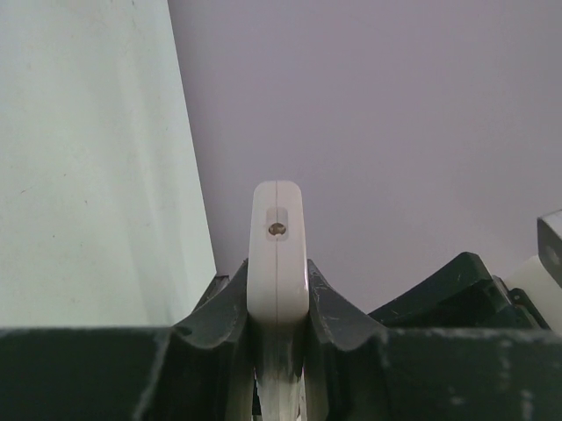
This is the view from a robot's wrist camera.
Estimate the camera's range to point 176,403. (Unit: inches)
Relative to the camera, point 176,403 sits at a depth of 1.6 in.
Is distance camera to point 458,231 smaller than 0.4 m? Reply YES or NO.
NO.
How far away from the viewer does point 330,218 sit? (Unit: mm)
Point 330,218 appears at a camera distance of 746 mm.
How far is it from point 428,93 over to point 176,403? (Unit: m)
Straight-line distance, point 428,93 to point 176,403: 0.763 m.
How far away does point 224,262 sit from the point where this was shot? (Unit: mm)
From the viewpoint of this photo, point 224,262 is 782 mm away.
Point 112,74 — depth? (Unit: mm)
The estimated depth of point 112,74 from the camera is 387 mm.
